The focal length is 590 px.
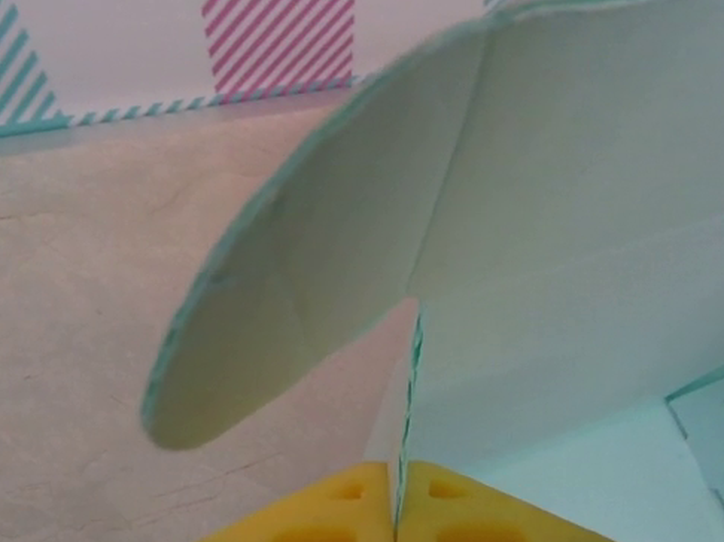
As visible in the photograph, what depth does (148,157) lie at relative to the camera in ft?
1.038

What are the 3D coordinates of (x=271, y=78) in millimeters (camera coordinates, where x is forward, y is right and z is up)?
(366, -56, 120)

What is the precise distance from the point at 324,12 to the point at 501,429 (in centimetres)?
26.6

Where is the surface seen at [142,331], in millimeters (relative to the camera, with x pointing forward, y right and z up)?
(256, -94, -26)

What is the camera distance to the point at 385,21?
360 mm

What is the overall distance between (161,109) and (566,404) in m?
0.292

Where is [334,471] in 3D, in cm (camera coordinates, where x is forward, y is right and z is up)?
(22.5, -1.0, -7.7)

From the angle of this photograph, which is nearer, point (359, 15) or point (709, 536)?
point (709, 536)

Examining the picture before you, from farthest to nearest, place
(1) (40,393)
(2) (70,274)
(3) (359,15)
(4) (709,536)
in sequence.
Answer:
(3) (359,15) → (2) (70,274) → (1) (40,393) → (4) (709,536)

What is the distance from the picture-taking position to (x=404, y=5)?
0.355 metres

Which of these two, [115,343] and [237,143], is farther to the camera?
[237,143]

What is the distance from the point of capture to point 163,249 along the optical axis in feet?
0.925

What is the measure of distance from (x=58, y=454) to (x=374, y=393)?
12.2 centimetres

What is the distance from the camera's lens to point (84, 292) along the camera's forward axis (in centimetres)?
26.6

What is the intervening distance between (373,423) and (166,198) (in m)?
0.157

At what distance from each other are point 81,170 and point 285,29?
139 mm

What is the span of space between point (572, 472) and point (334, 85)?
0.906 feet

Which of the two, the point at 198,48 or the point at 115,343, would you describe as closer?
the point at 115,343

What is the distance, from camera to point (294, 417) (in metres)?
0.237

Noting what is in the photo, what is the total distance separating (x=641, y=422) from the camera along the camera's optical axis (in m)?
0.236

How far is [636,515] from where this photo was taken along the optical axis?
0.214 m

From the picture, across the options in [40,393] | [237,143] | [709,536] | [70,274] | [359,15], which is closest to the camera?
[709,536]

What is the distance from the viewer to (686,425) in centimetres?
23.3
